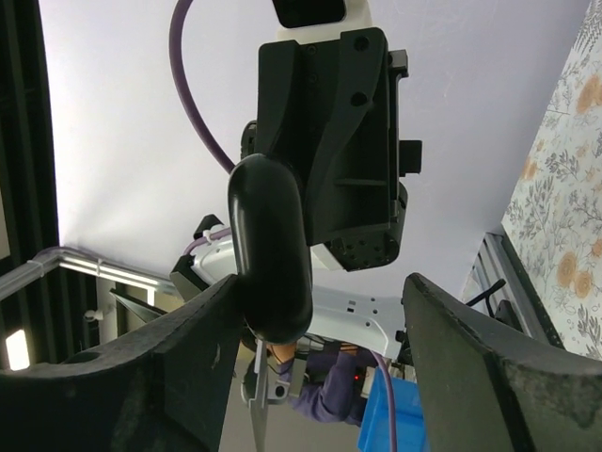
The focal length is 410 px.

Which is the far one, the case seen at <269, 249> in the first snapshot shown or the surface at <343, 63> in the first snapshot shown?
The surface at <343, 63> in the first snapshot shown
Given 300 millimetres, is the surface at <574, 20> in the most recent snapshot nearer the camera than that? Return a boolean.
False
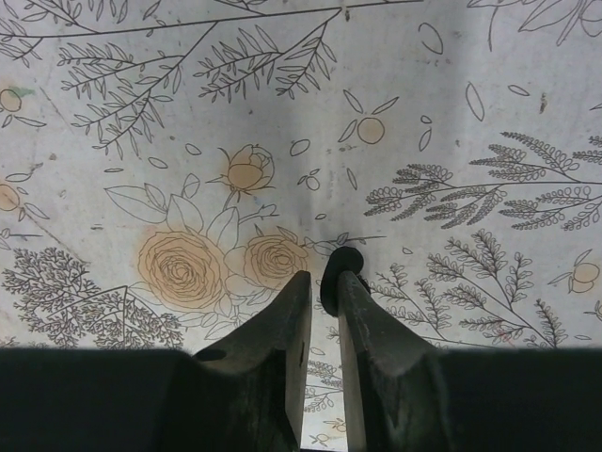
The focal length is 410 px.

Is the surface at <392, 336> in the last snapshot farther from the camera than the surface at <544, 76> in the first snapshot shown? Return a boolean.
False
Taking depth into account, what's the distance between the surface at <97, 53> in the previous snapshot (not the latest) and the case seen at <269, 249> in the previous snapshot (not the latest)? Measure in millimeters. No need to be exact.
824 millimetres
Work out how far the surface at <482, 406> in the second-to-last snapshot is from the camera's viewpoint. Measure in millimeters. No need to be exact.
72 millimetres
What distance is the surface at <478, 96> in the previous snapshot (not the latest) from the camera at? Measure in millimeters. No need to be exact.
653 millimetres
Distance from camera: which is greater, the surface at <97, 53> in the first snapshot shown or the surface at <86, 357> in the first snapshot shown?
The surface at <97, 53> in the first snapshot shown
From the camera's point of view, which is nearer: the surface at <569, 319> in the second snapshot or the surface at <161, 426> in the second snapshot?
The surface at <161, 426> in the second snapshot
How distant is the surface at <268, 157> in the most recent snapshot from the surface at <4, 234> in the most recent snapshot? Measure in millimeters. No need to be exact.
125 millimetres
